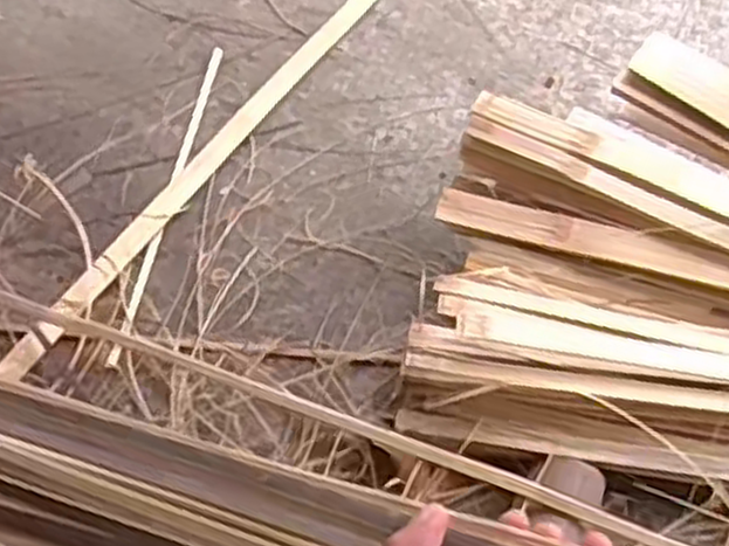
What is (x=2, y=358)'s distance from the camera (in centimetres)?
92.0

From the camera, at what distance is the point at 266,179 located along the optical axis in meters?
1.044

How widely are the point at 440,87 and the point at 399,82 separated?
50 millimetres

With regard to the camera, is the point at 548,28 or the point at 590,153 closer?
the point at 590,153

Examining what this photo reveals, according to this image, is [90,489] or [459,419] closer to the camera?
[90,489]

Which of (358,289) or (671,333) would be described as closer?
(671,333)

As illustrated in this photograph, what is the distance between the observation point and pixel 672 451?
2.512 feet

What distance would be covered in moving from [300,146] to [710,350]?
1.667 ft

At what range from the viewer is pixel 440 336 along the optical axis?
800 millimetres

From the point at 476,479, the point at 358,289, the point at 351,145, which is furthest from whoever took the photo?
the point at 351,145

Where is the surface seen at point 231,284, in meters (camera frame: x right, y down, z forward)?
(-0.139, 0.012, 0.964)

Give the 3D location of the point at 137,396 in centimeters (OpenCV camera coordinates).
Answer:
(-21.8, 11.9, 89.5)

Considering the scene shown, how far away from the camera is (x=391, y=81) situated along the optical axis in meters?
1.118

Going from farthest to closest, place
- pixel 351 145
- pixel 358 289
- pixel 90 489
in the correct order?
pixel 351 145 → pixel 358 289 → pixel 90 489

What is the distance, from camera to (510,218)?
88.8 cm

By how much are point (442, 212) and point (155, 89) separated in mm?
429

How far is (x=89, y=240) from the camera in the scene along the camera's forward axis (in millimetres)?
993

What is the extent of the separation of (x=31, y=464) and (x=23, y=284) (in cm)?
43.6

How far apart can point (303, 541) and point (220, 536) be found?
55mm

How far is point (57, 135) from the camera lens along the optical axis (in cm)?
108.1

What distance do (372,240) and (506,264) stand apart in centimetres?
18.4

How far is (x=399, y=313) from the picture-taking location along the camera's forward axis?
3.063 feet

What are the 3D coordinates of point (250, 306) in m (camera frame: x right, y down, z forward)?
(-0.116, 0.035, 0.951)
